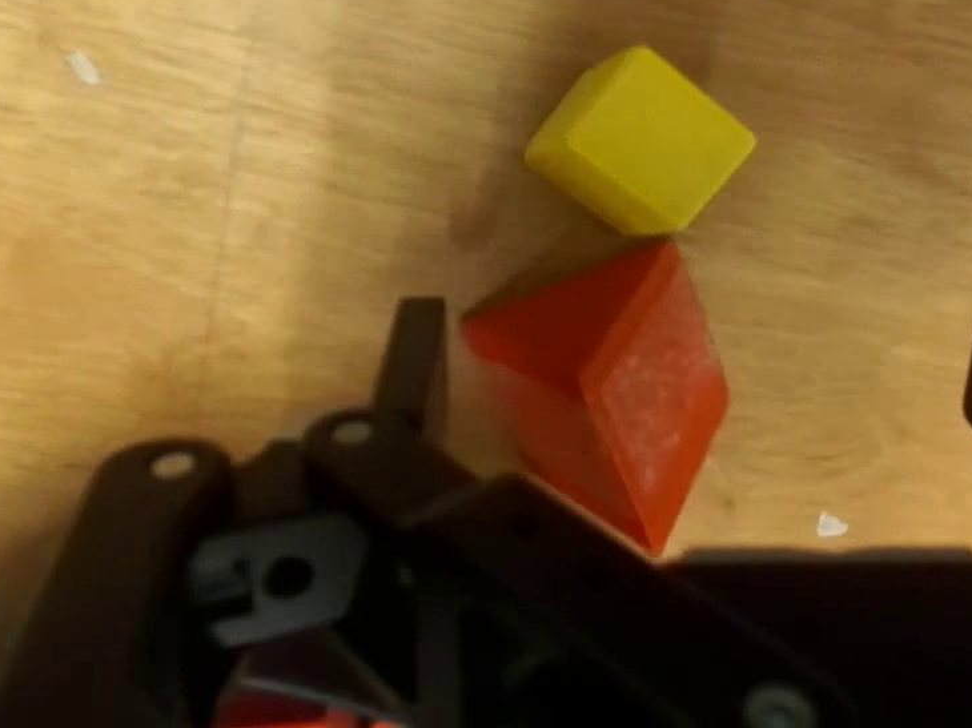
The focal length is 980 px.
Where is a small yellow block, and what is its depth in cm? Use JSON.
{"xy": [637, 147], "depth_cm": 16.2}
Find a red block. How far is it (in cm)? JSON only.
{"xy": [595, 350], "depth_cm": 16.0}
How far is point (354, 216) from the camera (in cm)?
18.8
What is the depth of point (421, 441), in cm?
11.4
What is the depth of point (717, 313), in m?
0.200
